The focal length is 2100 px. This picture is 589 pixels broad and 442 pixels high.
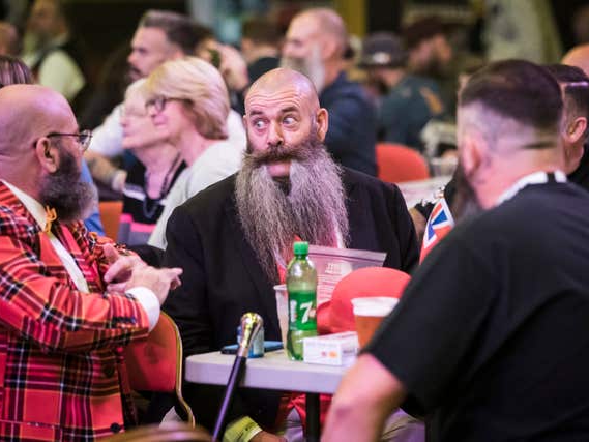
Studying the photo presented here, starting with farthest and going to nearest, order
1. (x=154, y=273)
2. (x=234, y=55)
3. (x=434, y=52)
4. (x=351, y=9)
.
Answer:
(x=351, y=9), (x=434, y=52), (x=234, y=55), (x=154, y=273)

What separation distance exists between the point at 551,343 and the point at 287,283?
1.45 metres

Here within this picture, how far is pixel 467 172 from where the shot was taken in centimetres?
485

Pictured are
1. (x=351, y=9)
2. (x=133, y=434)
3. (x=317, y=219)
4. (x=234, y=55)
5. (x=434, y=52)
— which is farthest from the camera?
(x=351, y=9)

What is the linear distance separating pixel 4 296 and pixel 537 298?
1.48m

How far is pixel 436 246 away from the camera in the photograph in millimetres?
4600

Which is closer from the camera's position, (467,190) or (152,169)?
(467,190)

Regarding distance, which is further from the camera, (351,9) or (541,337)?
(351,9)

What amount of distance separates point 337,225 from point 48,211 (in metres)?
1.73

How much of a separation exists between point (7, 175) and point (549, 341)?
1841 mm

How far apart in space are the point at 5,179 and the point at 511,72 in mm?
1596

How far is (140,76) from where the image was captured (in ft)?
42.3

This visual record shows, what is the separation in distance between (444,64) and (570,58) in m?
7.40

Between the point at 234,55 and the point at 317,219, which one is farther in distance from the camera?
the point at 234,55

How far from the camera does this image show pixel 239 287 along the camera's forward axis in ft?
22.8

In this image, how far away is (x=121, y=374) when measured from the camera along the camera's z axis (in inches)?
241

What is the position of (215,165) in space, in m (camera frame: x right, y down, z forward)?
(-0.34, -0.24, 9.10)

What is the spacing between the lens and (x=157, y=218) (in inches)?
376

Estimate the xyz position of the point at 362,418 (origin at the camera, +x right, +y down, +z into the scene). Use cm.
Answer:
(15, 42, 448)

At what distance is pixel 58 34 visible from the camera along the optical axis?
53.5 feet

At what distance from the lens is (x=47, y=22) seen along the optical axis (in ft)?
53.2

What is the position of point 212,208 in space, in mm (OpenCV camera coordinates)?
(-282, -43, 7235)

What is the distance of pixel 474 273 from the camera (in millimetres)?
4438
